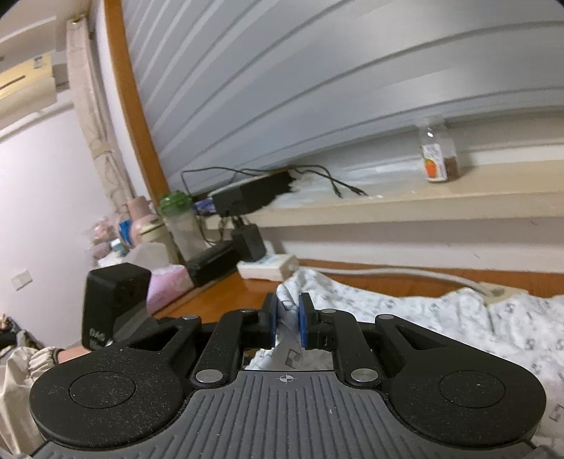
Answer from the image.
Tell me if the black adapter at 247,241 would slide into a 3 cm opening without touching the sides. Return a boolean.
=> False
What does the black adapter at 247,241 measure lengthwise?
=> ~9.3 cm.
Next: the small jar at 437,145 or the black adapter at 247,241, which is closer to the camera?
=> The small jar.
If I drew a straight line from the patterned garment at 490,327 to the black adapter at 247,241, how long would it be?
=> ~41.5 cm.
